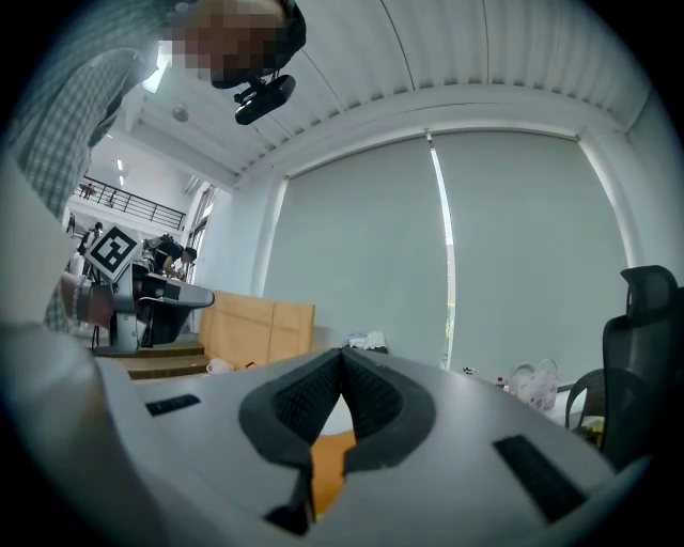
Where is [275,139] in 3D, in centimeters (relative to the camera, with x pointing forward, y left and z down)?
(162.4, 83.1, -167.9)

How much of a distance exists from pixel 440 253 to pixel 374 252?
484mm

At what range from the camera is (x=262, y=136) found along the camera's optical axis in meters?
1.550

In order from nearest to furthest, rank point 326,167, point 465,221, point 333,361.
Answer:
1. point 333,361
2. point 465,221
3. point 326,167

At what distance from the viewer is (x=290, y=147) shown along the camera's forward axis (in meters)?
1.601

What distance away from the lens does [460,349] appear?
86.6 cm

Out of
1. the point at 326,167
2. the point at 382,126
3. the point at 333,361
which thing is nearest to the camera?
the point at 333,361

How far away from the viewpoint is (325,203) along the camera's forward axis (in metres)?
1.535

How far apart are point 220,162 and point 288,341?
2.796m

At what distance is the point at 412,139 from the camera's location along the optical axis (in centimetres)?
121.7

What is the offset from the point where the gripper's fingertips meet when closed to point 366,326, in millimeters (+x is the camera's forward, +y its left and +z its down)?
(1069, -195, 357)

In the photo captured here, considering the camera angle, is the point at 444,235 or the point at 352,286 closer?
the point at 444,235

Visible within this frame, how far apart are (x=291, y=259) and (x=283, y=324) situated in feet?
2.222

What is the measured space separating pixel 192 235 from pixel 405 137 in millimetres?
6937

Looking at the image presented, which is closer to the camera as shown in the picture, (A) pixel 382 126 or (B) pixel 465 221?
(B) pixel 465 221

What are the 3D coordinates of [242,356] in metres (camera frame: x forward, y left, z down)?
(1.355, 0.981, 0.838)

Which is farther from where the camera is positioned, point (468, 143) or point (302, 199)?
point (302, 199)

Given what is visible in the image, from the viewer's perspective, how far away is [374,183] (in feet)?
4.345

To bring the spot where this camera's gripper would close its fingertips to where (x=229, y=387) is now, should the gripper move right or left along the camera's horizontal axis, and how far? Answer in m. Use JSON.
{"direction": "left", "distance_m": 0.041}

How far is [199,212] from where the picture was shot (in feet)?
16.094

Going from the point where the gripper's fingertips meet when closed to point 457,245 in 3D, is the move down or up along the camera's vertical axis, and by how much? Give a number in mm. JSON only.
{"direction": "up", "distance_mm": 237}

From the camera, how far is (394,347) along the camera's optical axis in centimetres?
106.4

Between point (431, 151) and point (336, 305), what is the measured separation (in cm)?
158.6

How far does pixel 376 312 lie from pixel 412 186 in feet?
3.428

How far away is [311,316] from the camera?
1101mm

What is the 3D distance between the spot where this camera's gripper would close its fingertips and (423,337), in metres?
1.129

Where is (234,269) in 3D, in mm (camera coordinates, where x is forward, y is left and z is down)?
(1792, 1314, -28)
